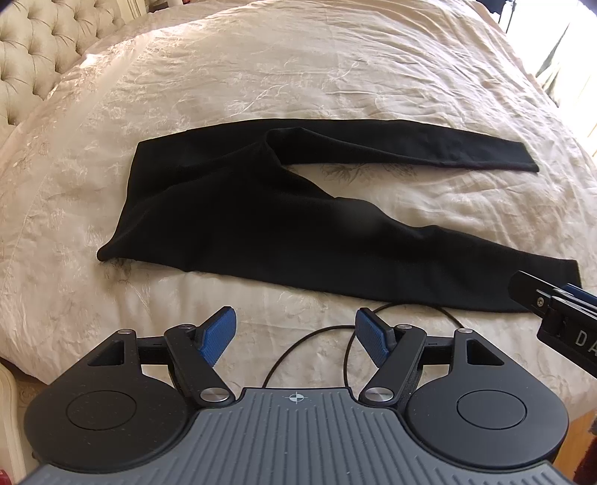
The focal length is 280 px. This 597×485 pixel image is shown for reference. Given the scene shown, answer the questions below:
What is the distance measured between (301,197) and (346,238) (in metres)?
0.085

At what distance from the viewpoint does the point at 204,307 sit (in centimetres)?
32.2

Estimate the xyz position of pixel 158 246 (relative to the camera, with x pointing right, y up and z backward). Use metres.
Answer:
(-0.190, 0.004, -0.351)

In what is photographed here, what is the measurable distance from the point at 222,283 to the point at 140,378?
28.2 cm

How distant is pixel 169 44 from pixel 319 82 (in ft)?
1.973

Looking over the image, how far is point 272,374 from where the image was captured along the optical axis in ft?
0.950

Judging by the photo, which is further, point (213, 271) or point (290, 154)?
point (290, 154)

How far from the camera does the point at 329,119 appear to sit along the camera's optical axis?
1.529 ft

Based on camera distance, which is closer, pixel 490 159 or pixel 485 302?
pixel 485 302

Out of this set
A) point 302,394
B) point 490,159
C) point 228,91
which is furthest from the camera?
point 228,91

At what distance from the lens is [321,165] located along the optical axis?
16.70 inches

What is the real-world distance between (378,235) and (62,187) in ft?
1.971

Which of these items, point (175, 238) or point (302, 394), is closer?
point (302, 394)

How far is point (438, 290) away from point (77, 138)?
0.784m

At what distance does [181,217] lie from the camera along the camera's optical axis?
366 mm

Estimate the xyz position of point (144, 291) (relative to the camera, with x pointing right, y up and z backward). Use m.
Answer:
(-0.206, -0.059, -0.335)

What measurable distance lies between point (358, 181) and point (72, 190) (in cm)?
54.3

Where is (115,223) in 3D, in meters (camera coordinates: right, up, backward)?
(-0.304, 0.043, -0.395)

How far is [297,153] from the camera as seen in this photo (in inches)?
15.74

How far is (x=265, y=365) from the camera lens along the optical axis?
11.57 inches

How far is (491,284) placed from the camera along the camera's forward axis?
1.053 feet

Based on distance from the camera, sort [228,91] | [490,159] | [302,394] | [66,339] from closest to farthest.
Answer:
[302,394]
[66,339]
[490,159]
[228,91]

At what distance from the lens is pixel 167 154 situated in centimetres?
43.9
